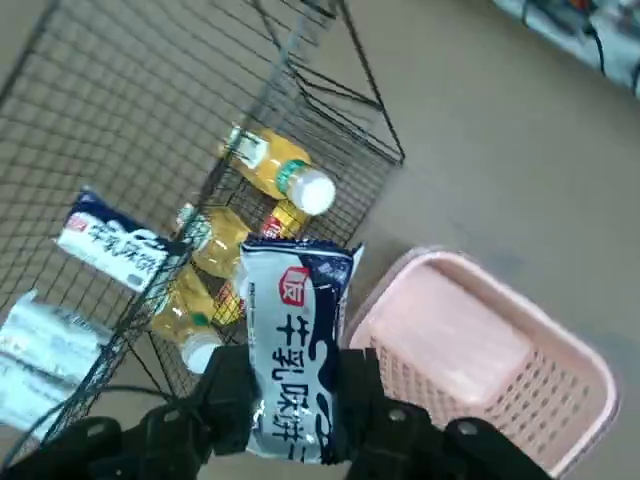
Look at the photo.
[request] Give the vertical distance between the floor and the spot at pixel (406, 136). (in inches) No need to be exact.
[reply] 0
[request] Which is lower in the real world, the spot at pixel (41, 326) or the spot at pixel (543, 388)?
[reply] spot at pixel (543, 388)
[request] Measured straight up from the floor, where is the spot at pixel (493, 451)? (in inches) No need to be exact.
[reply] 21
